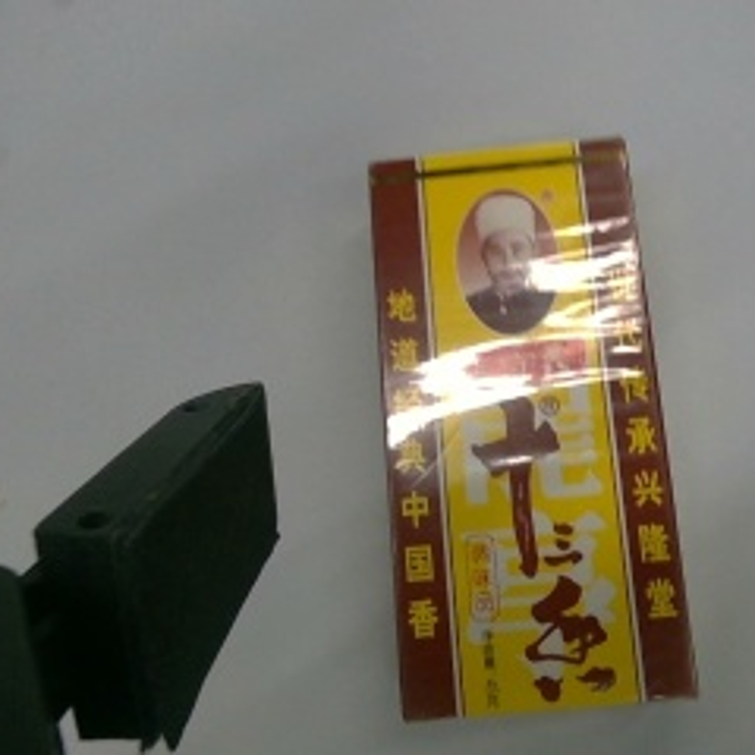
* **the box depth estimate:** 13.6 centimeters.
* **estimated width of the box:** 5.7 centimeters.
* **the box length:** 11.8 centimeters.
